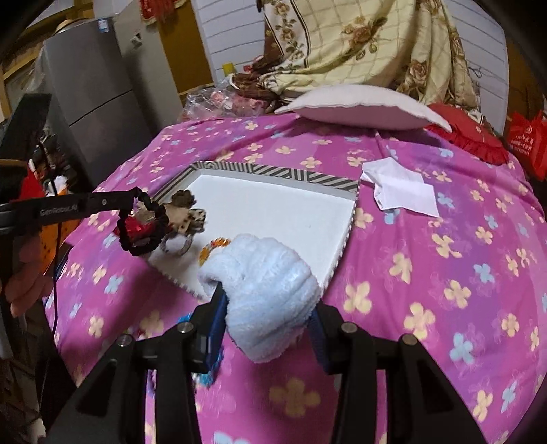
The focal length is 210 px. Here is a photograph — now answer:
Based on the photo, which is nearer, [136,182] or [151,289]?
[151,289]

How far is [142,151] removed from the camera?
0.734m

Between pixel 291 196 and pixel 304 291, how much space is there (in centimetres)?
24.5

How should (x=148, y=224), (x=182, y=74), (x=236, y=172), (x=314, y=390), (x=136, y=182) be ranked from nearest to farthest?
(x=314, y=390), (x=148, y=224), (x=236, y=172), (x=136, y=182), (x=182, y=74)

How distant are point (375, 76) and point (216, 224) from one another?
756 millimetres

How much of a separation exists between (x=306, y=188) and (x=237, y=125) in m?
0.448

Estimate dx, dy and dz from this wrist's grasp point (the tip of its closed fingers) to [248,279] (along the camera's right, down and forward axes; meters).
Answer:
(-0.009, -0.014, -0.029)

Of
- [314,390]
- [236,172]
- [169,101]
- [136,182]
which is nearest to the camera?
[314,390]

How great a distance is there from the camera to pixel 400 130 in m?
0.424

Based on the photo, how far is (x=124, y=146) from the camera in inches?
43.16

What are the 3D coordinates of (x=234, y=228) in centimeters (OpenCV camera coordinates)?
(-4.2, -0.8, 29.6)

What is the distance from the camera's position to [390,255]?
0.217 meters

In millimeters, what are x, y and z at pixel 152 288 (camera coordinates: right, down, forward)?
(-154, 75, 253)

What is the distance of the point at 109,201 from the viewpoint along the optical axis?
15.4cm

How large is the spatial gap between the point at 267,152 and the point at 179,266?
1.033 ft

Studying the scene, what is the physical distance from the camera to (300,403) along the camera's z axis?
13.6 centimetres

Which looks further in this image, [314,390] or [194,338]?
[314,390]

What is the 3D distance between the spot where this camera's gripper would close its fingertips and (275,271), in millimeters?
39

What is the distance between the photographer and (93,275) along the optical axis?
0.953ft

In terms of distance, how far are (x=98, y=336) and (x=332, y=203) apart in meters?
0.401

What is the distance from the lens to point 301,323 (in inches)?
3.59

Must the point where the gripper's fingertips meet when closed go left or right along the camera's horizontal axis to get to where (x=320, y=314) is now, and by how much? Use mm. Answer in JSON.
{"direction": "right", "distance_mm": 24}

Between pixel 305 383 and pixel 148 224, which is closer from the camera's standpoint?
pixel 305 383

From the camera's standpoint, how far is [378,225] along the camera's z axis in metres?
0.252

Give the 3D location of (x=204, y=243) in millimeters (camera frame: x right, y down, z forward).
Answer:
(-84, 14, 287)

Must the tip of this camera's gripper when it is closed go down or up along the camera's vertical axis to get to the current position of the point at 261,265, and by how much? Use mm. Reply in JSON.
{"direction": "up", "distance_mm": 21}

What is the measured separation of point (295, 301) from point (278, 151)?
414mm
